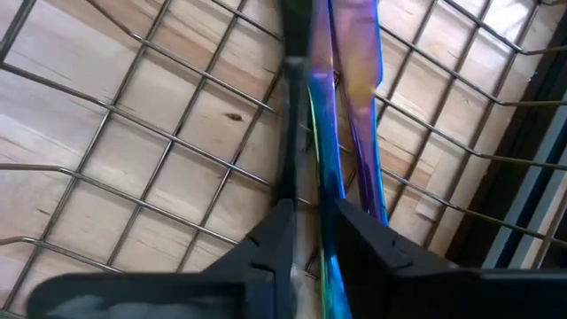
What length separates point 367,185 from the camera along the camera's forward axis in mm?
125

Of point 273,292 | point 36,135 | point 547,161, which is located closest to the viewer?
point 273,292

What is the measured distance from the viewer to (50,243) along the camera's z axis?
4.29 inches

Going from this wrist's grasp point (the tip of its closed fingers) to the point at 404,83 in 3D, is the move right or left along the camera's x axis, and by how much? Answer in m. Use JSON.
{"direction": "right", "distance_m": 0.044}

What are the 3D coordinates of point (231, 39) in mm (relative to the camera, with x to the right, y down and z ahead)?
(-24, -50, 119)

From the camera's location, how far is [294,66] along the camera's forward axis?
4.56 inches

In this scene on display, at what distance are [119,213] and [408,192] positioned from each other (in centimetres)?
12.9

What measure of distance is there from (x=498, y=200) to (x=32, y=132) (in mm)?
210

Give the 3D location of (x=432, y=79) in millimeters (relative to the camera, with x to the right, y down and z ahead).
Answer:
(70, -39, 138)

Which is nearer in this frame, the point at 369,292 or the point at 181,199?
the point at 369,292

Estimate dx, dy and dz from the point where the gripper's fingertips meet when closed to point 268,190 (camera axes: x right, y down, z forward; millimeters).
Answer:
(-19, -6, 17)

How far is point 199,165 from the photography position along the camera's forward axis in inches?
4.69

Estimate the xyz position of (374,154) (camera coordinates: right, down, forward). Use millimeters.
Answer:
(37, -2, 124)

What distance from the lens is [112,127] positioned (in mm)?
111

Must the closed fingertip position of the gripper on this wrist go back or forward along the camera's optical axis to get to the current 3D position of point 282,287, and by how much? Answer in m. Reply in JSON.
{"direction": "back", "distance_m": 0.038}

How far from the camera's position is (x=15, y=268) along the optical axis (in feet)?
0.352

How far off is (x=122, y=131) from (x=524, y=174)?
18.6 centimetres

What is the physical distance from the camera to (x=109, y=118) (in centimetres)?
11.1

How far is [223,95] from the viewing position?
119 mm

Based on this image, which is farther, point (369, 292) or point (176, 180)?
point (176, 180)

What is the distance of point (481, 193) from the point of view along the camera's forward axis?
0.148 meters

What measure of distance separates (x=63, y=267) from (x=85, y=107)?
63 millimetres

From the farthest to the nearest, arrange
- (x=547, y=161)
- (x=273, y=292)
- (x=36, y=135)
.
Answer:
(x=547, y=161)
(x=36, y=135)
(x=273, y=292)

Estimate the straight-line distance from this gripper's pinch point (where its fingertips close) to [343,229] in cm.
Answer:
2.3

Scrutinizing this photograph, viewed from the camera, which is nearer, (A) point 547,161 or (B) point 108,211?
(B) point 108,211

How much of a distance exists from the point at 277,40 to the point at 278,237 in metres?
0.087
